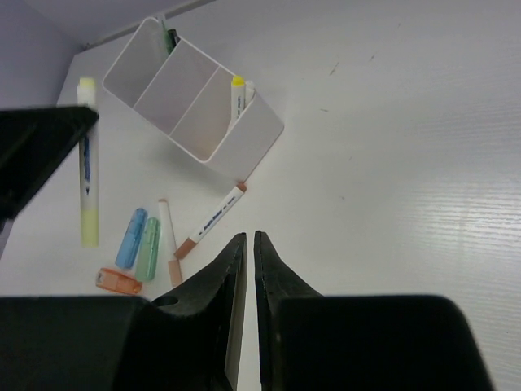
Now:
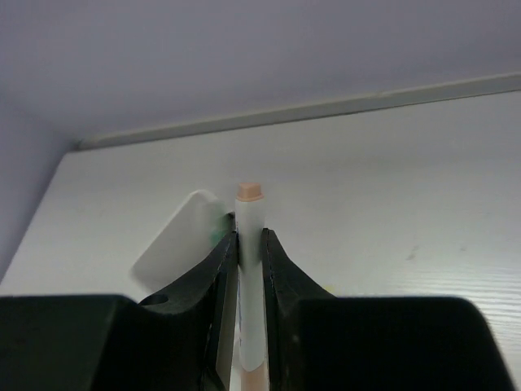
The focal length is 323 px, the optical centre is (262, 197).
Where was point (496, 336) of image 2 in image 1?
[383, 113]
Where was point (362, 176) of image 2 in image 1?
[303, 17]
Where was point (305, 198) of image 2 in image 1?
[257, 45]
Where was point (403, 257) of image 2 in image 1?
[325, 73]
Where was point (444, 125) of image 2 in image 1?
out of view
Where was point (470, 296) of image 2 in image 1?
[370, 90]
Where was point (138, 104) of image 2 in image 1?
out of view
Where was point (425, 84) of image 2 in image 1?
out of view
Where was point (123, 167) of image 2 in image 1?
[119, 54]
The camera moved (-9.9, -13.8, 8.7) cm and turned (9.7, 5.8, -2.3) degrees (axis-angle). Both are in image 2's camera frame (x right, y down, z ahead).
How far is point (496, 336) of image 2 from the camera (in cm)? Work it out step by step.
Match in image 1: (383, 113)
Lens distortion: small
Corrected for the turn = (383, 113) rotated by (-9.7, -5.8, 2.3) degrees = (346, 175)
Shift in y = 175 − 336 = -161 px
Pixels from centre = 175 − 197 = -22 px
Depth = (focal length × move down − pixels from centre × move ahead) / shift = (323 × (-13.8) − (-22) × 8.7) / (-161) = (-4457.4 − (-191.4)) / (-161) = -4266 / (-161) = 26.5 cm
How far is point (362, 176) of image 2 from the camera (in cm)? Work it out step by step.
Match in image 1: (303, 17)
Lens distortion: small
Corrected for the turn = (303, 17) rotated by (-9.7, -5.8, 2.3) degrees = (274, 85)
Shift in y = 85 − 176 = -91 px
Pixels from centre = 85 − 197 = -112 px
Depth = (focal length × move down − pixels from centre × move ahead) / shift = (323 × (-13.8) − (-112) × 8.7) / (-91) = (-4457.4 − (-974.4)) / (-91) = -3483 / (-91) = 38.3 cm
